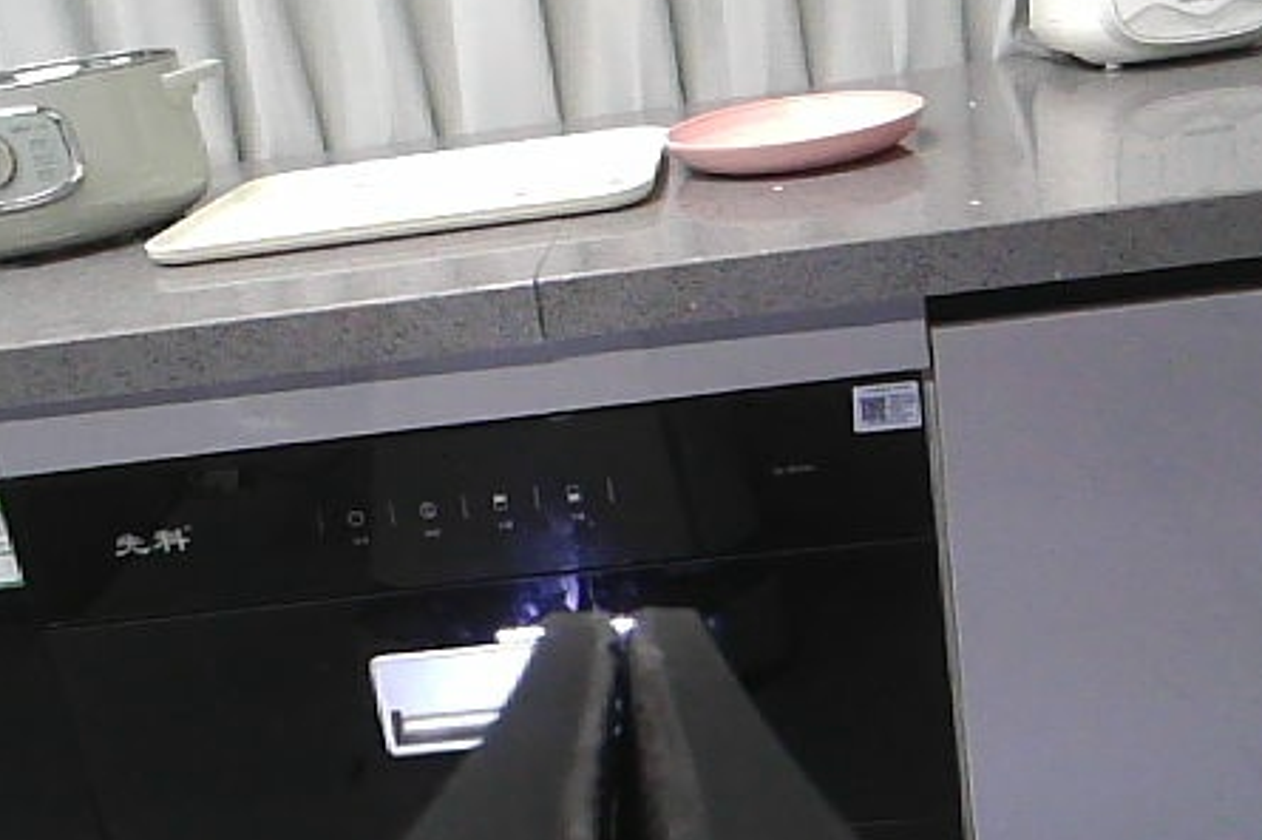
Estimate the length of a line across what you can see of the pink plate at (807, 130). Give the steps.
Actual span ≈ 18.0 cm
Edges: (670, 147), (918, 118)
Span in the image = √((918 - 670)² + (147 - 118)²) = 250 px
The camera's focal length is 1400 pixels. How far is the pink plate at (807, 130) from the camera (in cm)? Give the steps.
Distance from the camera = focal length × actual span / span in the image = 1400 × 18.0 / 250 = 100.8 cm
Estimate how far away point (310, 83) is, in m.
1.465
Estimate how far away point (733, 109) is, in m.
1.149
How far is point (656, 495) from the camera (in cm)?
88.0
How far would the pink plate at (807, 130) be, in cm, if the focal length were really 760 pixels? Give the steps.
Distance from the camera = focal length × actual span / span in the image = 760 × 18.0 / 250 = 54.7 cm
